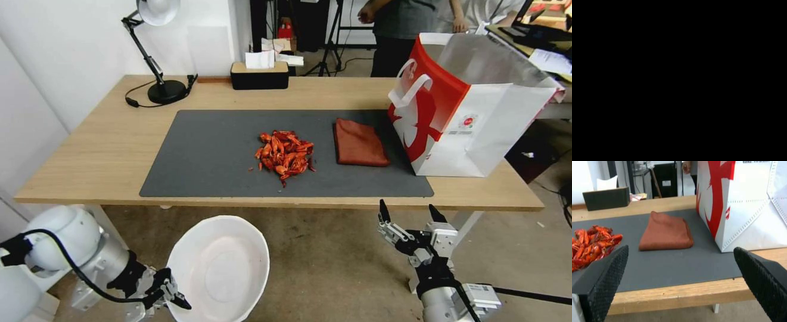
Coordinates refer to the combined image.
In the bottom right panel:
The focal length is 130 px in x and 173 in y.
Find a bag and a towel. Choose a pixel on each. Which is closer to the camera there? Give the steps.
Bag: pixel (743, 195), depth: about 27.7 cm
Towel: pixel (665, 233), depth: about 39.3 cm
Comparison: 27.7 < 39.3
Closer to the camera: bag
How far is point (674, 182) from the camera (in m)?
2.706
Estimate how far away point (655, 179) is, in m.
2.566
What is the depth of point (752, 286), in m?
0.100
